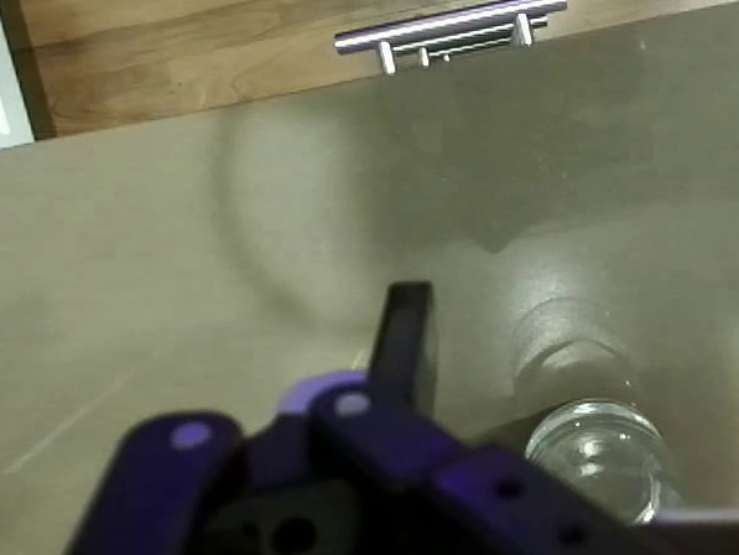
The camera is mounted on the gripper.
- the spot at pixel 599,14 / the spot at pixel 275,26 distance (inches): 17
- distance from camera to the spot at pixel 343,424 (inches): 4
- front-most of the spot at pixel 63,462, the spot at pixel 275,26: spot at pixel 63,462
